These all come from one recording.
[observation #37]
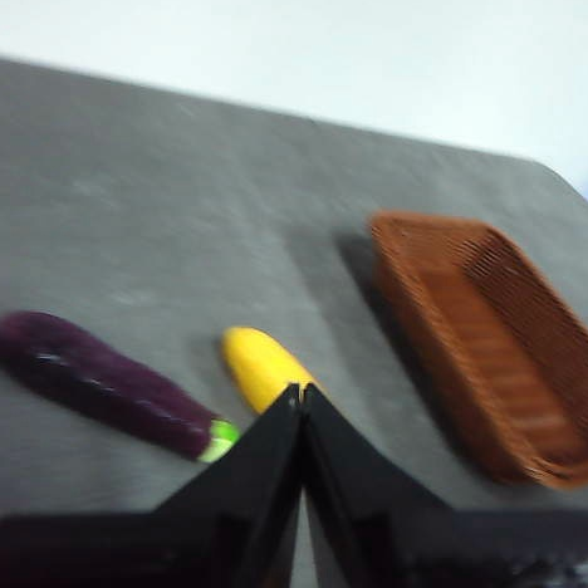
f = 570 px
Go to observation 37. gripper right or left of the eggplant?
right

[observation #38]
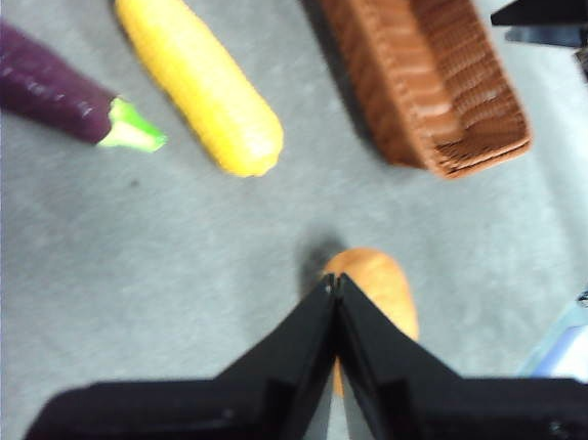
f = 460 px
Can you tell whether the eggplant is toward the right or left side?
left

